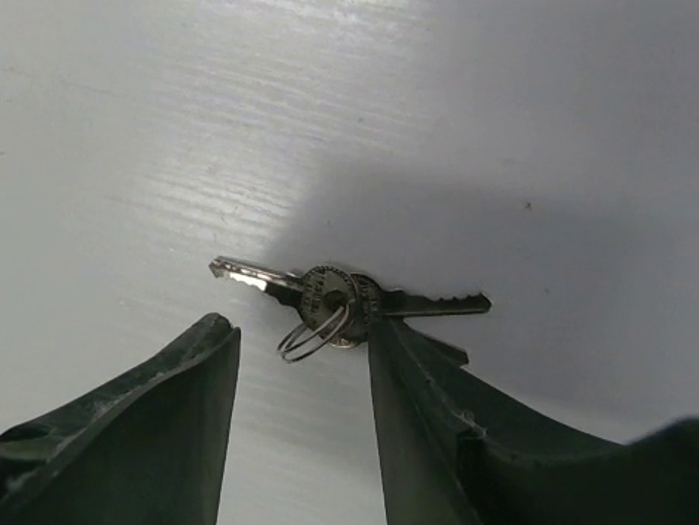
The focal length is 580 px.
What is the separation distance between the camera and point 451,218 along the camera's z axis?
14.7 centimetres

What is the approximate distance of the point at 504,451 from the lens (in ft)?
0.200

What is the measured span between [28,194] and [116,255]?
32 millimetres

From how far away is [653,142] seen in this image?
132 millimetres

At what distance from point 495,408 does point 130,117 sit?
120 millimetres

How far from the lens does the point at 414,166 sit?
144 millimetres

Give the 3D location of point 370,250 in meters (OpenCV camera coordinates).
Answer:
(0.005, -0.003, 0.154)

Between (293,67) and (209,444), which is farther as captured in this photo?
(293,67)

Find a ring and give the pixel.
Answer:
(345, 302)

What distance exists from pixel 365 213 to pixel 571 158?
0.050m

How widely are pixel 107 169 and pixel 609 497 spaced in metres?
0.152

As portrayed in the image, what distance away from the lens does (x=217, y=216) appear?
0.520 feet

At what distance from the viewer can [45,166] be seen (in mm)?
163

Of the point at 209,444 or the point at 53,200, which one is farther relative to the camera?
the point at 53,200

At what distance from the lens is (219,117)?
0.148m

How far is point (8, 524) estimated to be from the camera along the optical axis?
1.59 inches

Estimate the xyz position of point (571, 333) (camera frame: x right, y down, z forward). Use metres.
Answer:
(0.057, 0.018, 0.152)

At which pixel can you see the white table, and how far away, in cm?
(65, 49), 14.8 cm

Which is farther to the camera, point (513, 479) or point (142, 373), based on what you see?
point (142, 373)
